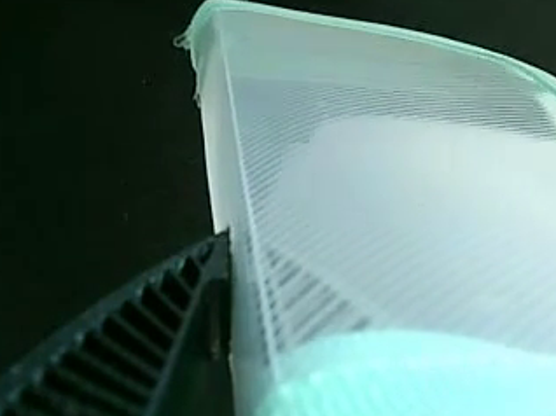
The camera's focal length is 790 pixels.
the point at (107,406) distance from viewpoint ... 3.8 in
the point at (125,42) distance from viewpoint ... 11.6 in
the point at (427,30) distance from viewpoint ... 13.5 in
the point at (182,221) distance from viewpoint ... 11.8 in
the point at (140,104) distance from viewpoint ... 11.7 in
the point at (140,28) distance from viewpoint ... 11.7 in
